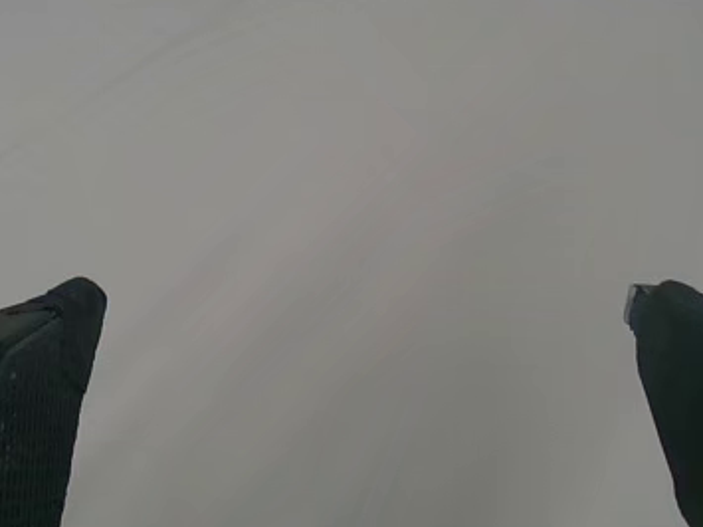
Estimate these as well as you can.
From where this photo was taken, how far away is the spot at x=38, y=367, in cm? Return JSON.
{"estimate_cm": 7.9}
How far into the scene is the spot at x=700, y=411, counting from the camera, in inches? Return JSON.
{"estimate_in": 3.4}
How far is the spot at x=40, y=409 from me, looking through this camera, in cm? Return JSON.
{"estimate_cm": 7.9}
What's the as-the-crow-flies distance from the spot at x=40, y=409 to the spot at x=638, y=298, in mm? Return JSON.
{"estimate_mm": 77}
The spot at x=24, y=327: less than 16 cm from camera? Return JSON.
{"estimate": true}
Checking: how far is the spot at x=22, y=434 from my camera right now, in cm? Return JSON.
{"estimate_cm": 7.4}
